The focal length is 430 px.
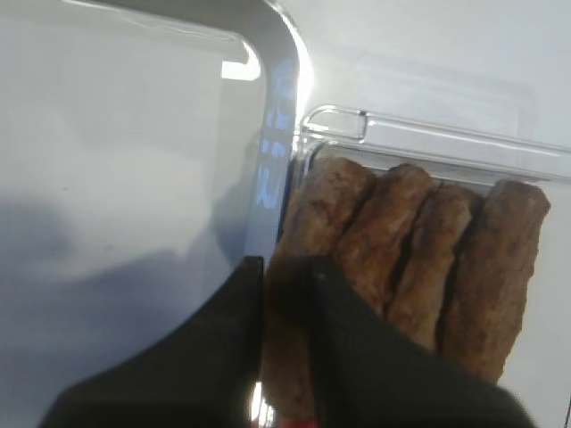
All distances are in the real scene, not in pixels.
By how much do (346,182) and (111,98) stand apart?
98mm

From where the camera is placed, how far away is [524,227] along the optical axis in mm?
149

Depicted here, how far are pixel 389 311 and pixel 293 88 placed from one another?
0.281ft

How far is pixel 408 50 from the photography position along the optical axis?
0.195 meters

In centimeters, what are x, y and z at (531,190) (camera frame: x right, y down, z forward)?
(8.8, -0.4, 15.8)

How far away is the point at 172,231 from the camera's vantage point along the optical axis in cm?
17.8

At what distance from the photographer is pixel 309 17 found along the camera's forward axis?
0.183 m

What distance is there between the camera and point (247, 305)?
0.090 m

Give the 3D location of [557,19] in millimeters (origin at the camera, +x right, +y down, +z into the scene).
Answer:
(130, -88, 212)

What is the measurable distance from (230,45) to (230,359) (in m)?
0.139

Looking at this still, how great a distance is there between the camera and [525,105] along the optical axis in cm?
21.3

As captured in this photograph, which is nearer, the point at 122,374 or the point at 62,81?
the point at 122,374

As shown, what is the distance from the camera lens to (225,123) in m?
0.178

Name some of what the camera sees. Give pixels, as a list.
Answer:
- clear tub (419, 143)

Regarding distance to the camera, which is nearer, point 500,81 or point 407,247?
point 407,247

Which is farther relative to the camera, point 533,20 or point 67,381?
point 533,20

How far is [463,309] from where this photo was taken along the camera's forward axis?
13.9 cm

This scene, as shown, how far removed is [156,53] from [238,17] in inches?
1.36
